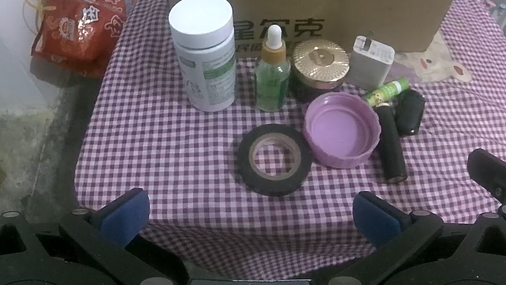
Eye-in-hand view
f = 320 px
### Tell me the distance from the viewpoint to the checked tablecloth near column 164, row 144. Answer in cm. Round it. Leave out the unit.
29

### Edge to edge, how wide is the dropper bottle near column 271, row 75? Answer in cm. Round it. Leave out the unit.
3

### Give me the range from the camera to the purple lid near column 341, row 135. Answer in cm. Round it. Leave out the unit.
29

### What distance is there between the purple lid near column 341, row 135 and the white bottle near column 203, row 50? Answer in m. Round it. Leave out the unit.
0.15

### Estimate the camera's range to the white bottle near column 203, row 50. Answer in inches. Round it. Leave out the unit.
9

